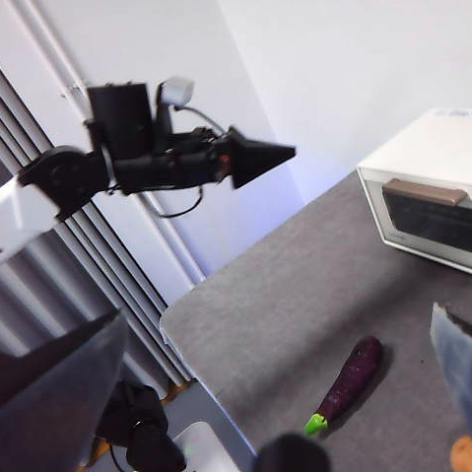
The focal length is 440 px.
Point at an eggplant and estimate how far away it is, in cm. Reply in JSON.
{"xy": [360, 368], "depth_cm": 62.6}
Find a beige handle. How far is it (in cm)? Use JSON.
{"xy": [430, 193], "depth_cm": 63.1}
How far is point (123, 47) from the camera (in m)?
1.36
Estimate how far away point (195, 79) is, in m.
1.50
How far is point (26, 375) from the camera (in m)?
0.09
